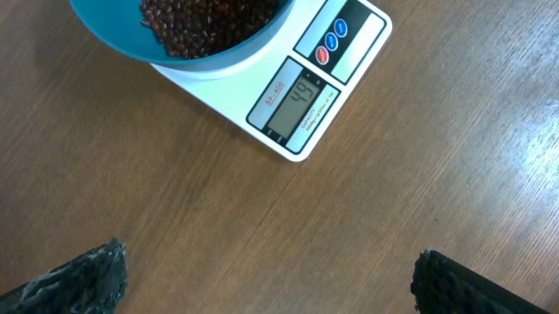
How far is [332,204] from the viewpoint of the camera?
0.280 metres

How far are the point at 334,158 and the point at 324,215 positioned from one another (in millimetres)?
52

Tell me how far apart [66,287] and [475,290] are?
93 millimetres

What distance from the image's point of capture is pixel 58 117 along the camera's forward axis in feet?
1.001

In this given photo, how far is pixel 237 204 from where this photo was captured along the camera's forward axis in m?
0.286

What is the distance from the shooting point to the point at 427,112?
27.9 centimetres

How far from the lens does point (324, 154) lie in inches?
11.16

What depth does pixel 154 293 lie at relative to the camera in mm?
286

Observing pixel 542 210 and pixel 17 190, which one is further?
pixel 17 190

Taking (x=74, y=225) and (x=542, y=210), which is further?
(x=74, y=225)

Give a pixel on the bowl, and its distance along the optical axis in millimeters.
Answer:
[112, 19], 227 millimeters

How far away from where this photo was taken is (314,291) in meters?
0.276

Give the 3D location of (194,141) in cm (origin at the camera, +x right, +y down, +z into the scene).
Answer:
(-8.0, -1.5, 29.3)

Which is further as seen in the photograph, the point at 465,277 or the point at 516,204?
the point at 516,204

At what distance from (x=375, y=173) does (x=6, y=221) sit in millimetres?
358

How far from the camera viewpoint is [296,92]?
0.270 meters

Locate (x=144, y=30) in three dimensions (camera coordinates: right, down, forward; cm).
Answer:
(-11.2, -10.5, 25.5)

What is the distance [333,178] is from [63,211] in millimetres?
261
